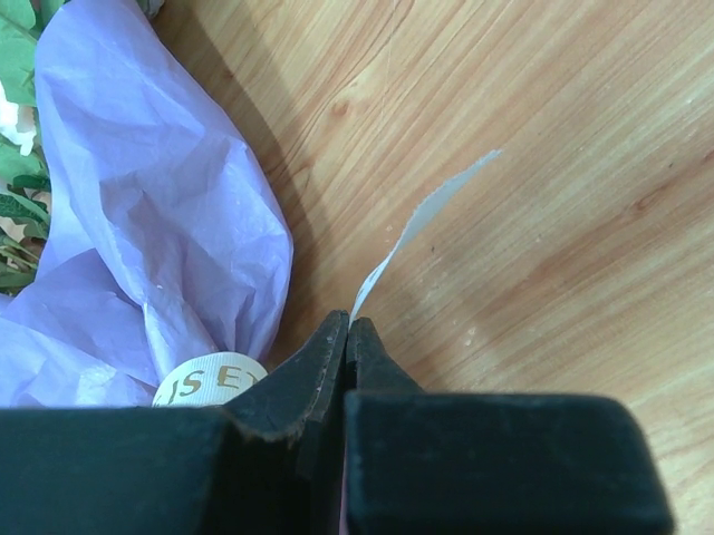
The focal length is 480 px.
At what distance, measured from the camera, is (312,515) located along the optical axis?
0.07 meters

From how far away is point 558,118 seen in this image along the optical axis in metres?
0.16

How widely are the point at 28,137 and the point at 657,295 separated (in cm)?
30.0

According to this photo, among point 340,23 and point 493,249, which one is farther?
point 340,23

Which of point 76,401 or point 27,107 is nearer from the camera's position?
point 76,401

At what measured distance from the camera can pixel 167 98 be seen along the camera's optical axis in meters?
0.19

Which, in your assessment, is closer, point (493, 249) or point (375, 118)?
point (493, 249)

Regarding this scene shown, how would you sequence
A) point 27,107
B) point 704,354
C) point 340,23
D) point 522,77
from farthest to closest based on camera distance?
point 27,107 > point 340,23 > point 522,77 > point 704,354

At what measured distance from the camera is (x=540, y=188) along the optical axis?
163 mm

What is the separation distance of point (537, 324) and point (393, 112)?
10.2 centimetres

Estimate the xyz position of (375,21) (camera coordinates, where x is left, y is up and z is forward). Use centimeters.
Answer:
(-0.8, 10.4, 20.1)

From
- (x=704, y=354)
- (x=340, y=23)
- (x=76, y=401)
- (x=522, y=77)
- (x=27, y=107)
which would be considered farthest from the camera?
(x=27, y=107)

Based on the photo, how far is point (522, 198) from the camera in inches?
6.56

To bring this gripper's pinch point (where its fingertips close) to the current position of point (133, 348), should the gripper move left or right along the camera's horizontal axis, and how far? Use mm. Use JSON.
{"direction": "left", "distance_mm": 80}

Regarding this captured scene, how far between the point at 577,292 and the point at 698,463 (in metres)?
0.06

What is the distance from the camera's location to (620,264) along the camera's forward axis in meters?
0.15

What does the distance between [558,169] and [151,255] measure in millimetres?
146

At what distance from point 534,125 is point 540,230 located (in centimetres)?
3.6

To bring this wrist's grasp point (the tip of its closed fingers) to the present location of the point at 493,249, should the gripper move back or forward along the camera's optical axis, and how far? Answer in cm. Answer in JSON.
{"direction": "forward", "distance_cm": 2.4}

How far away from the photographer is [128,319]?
0.18 m

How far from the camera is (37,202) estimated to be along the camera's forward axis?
271 millimetres

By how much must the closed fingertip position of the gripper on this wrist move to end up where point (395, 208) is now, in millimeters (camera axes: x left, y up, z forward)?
(-18, 41, 49)

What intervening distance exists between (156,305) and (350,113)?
114 millimetres

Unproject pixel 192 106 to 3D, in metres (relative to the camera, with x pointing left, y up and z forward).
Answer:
(0.066, 0.065, 0.193)

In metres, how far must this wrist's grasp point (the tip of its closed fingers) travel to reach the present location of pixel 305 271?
0.09

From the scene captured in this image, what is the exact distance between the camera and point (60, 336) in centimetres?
17.4

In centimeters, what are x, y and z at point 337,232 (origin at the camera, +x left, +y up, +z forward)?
(0.9, 1.6, 21.8)
